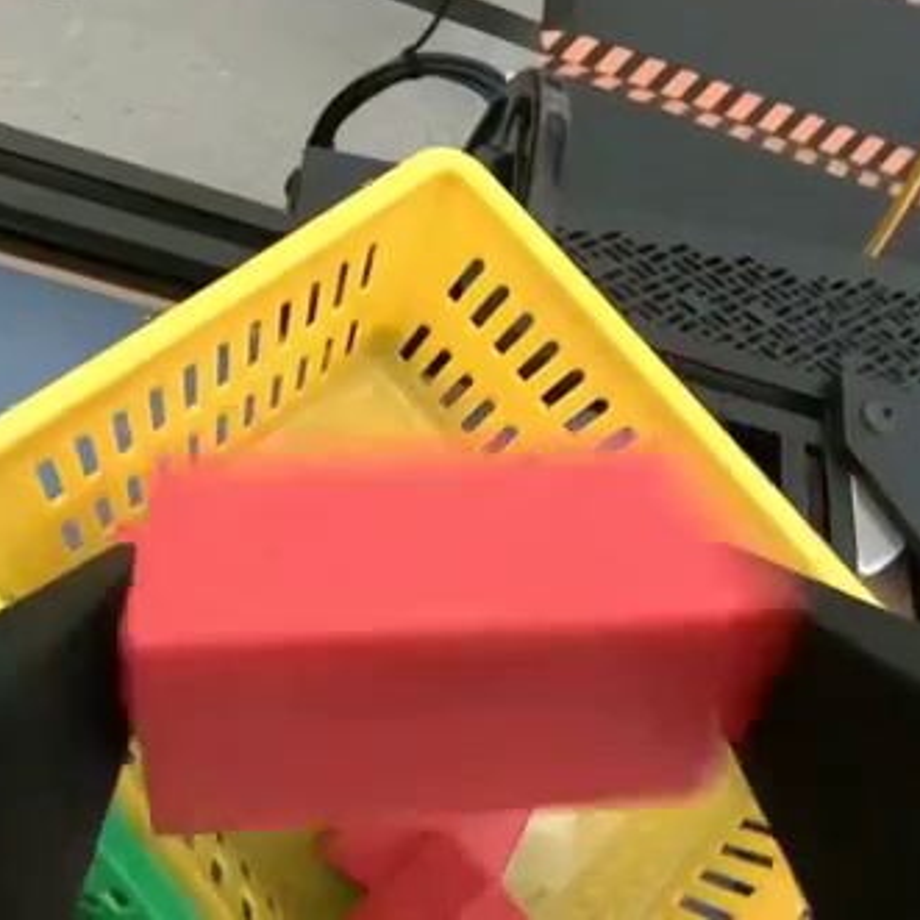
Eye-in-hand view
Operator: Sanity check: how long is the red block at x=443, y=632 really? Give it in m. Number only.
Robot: 0.062
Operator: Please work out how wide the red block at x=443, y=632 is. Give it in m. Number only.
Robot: 0.036
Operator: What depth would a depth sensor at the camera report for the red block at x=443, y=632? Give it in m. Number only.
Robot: 0.080
